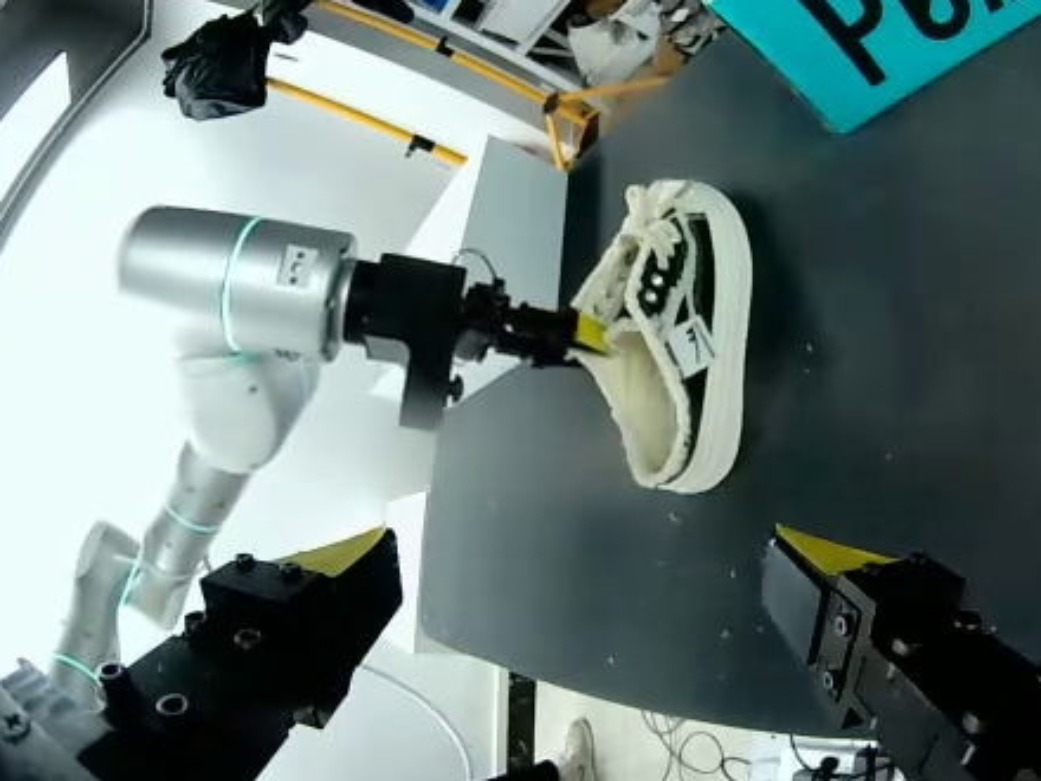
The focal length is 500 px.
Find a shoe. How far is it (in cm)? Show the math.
Pixel: (668, 287)
Edge pixels: (604, 331), (746, 341)
Apparent size = sqrt((746 - 604)^2 + (341 - 331)^2) = 142 px
True size: about 10.3 cm
Distance = focal length * true size / apparent size = 500 * 10.3 / 142 = 36.3 cm
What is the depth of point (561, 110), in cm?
214.5
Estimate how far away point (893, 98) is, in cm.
27.7
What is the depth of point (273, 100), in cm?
162.9
